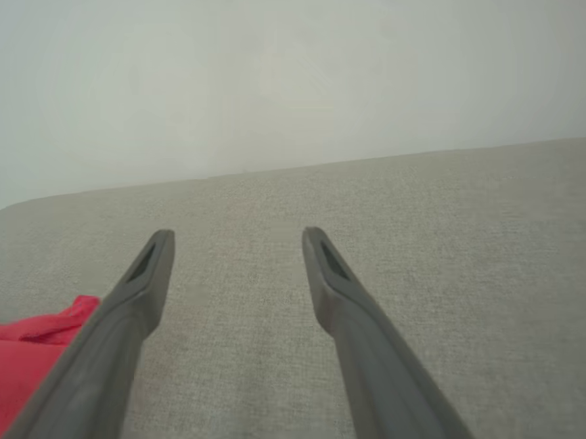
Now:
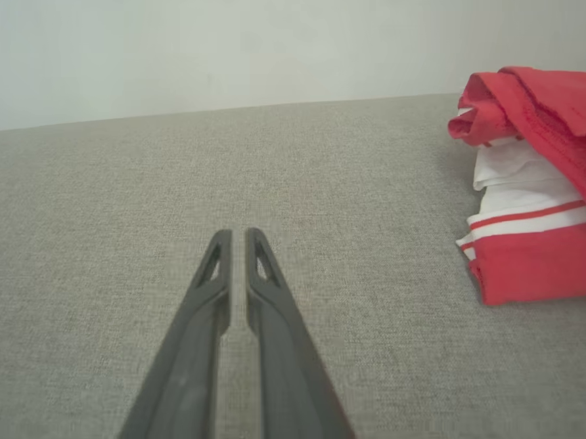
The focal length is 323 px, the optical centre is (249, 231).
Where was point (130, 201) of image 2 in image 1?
[247, 309]
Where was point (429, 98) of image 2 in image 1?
out of view
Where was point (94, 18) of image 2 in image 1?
[194, 77]
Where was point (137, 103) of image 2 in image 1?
[233, 155]
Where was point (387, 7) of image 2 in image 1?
[526, 33]
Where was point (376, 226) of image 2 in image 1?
out of view
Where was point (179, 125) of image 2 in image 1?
[286, 194]
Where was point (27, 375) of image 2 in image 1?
out of view
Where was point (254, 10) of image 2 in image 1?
[360, 52]
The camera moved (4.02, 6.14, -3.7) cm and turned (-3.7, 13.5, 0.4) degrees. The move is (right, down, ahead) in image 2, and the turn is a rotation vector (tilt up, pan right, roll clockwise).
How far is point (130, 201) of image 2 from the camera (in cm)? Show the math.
In image 1: (247, 309)
Lens distortion: small
With the camera's turn undone = (247, 309) rotated by (3.7, -13.5, -0.4) degrees = (170, 289)
Parallax in y = 289 − 201 = 88 px
Pixels from centre = 289 − 231 = 58 px
Depth = (focal length × move down − pixels from centre × move ahead) ÷ parallax = (323 × 6.14 − 58 × (-3.7)) ÷ 88 = (1983.22 − (-214.6)) ÷ 88 = 2197.82 ÷ 88 = 25.0 cm
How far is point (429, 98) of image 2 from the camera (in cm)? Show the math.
In image 1: out of view, so can't triangulate
Estimated depth ≈ 37.8 cm
